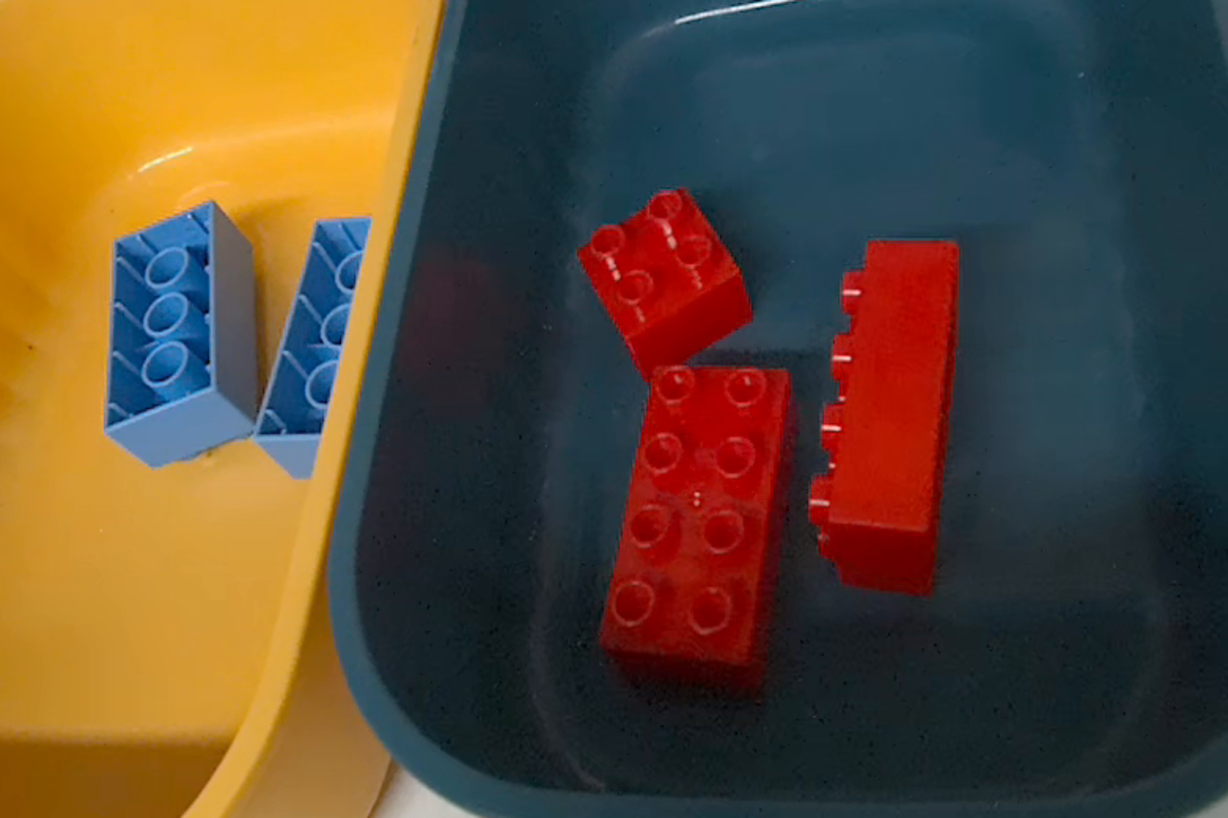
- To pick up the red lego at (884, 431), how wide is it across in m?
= 0.023
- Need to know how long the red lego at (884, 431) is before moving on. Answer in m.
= 0.069
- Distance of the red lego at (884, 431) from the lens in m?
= 0.208
